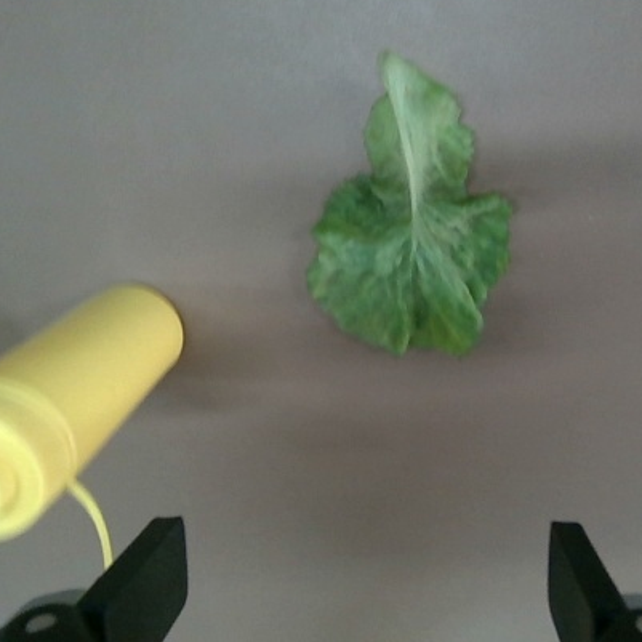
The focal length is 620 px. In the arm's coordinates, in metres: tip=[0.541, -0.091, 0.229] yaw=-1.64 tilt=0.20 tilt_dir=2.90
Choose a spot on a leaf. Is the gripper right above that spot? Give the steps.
Leaf: at (407, 264)
Going straight down, the gripper lands at: (404, 296)
Offset right in the image ≈ 0.002 m
Offset up in the image ≈ 0.020 m
Image right, in the arm's axes = (cos(yaw), sin(yaw)) = (cos(-1.64), sin(-1.64)) = (-0.069, -0.998)
Image up, in the arm's axes = (-sin(yaw), cos(yaw)) = (0.998, -0.069)
Move = offset right × image right + offset up × image up = 0.002 × (-0.069, -0.998) + 0.020 × (0.998, -0.069) = (0.020, -0.003) m
Target = tip + move = (0.541, -0.091) + (0.020, -0.003) = (0.561, -0.094) m
Length of the move = √(0.020² + (-0.003)²) = 0.02022 m
Lined up (within 0.02 m)? 0.02022 ≥ 0.02, so no
